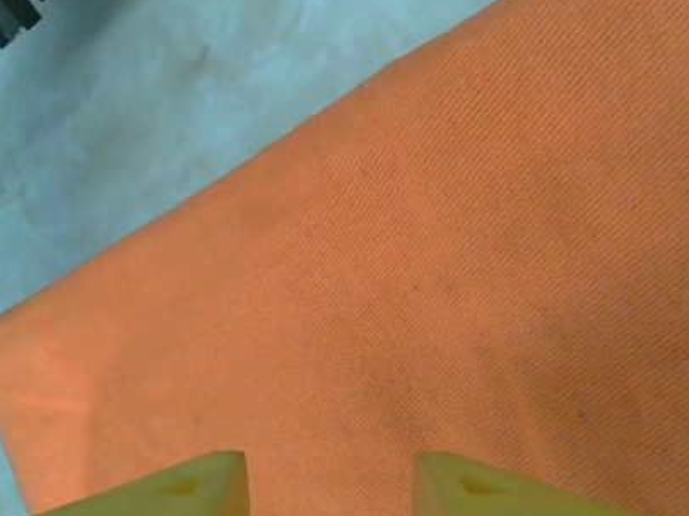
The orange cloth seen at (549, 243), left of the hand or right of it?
For the orange cloth seen at (549, 243), it's right.
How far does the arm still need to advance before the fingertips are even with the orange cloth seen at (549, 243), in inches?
Something like 2.8 in.
